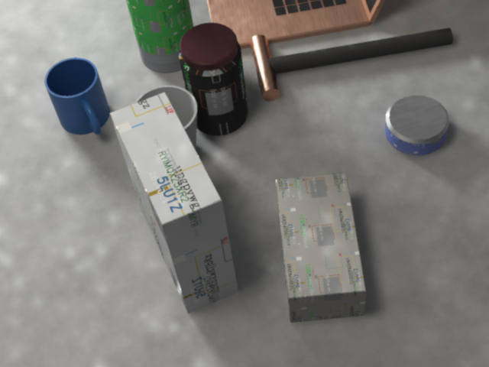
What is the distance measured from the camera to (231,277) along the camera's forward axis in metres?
1.019

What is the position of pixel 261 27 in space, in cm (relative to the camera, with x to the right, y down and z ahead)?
(2.6, -23.9, 129.8)

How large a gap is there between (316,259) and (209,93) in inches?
10.78

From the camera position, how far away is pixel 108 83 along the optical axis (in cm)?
127.3

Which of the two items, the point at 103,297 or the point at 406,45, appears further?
the point at 406,45

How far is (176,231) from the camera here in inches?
35.18

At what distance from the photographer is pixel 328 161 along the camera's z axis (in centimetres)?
115.9

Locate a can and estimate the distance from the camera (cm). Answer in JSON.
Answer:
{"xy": [416, 125], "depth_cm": 113.9}

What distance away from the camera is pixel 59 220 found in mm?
1138

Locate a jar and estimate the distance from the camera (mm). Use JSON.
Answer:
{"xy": [215, 77], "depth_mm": 1093}

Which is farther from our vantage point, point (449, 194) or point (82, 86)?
point (82, 86)

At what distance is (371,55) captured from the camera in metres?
1.246

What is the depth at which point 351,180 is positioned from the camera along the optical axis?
1138mm

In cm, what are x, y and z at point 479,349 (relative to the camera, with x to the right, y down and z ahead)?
(27.5, 19.3, 98.9)

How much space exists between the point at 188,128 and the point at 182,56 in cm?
9.3

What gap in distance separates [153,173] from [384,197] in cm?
35.2

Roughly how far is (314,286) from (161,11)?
45.2cm

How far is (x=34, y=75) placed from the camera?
1.295 meters
